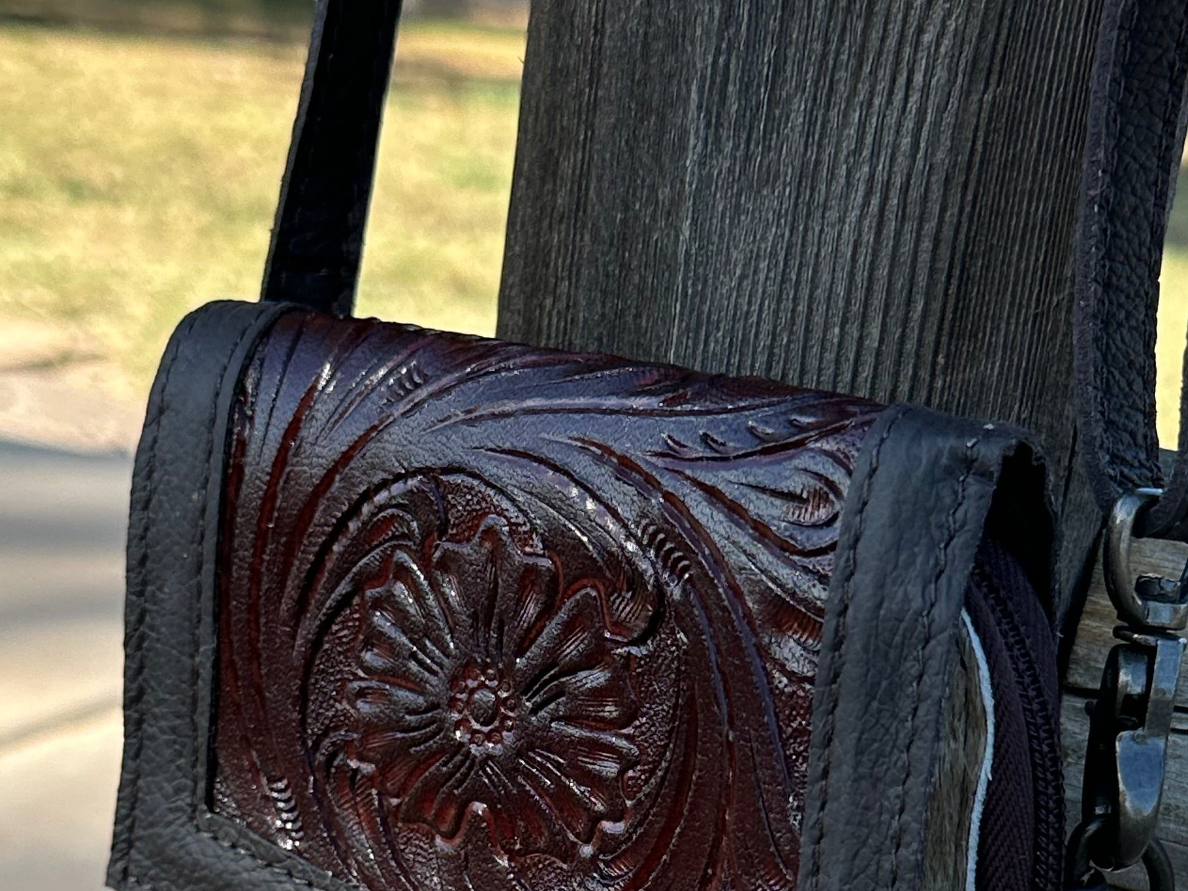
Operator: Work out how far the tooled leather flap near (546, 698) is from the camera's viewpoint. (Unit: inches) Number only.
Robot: 17.6
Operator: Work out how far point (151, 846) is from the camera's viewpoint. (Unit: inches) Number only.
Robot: 19.3
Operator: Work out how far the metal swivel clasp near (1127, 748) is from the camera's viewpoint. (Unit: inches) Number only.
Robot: 17.6
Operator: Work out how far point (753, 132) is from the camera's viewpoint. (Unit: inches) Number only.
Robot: 19.0
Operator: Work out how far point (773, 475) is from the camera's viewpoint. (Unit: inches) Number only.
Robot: 16.9
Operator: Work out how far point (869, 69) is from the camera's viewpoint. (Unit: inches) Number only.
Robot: 18.6
